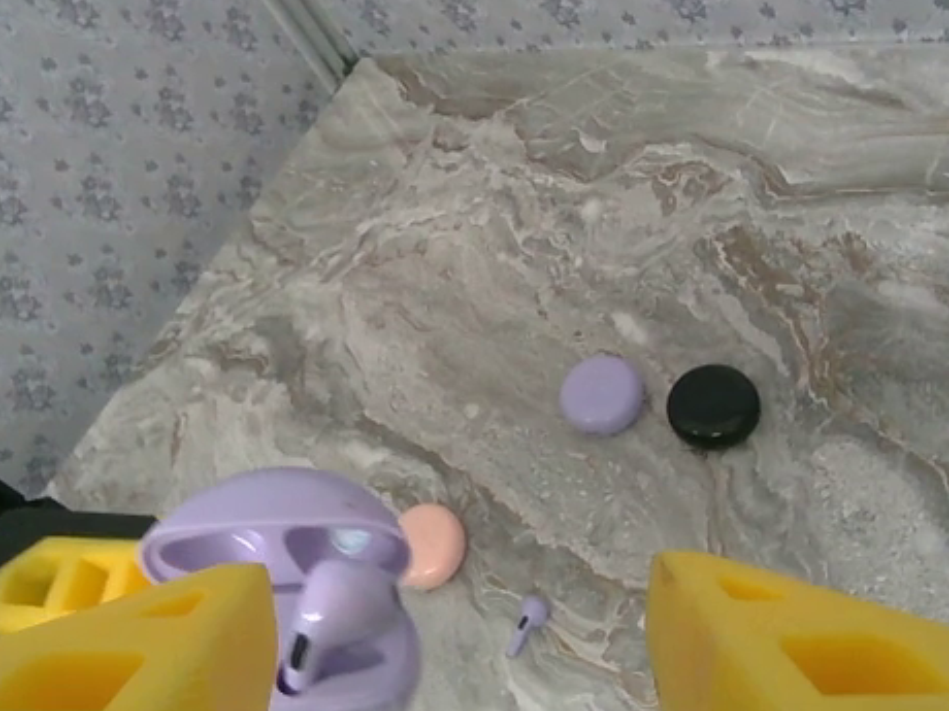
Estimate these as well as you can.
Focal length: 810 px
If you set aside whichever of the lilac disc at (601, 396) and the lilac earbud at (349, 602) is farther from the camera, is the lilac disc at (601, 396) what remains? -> no
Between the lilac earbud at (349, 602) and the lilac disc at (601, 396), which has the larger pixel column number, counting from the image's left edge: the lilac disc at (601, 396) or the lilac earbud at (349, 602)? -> the lilac disc
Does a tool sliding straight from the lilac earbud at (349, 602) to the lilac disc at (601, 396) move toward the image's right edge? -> yes
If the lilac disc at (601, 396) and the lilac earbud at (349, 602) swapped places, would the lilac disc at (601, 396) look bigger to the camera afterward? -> yes
